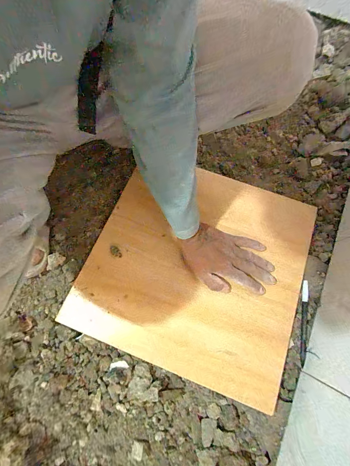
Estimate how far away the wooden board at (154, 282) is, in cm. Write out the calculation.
Endpoints: (61, 305), (278, 399)
True span ≈ 46.3 cm
Span in pixels = sqrt((278 - 61)^2 + (399 - 305)^2) = 236 px
Focal length ≈ 250 px
Depth = focal length * true span / span in pixels = 250 * 46.3 / 236 = 49.0 cm
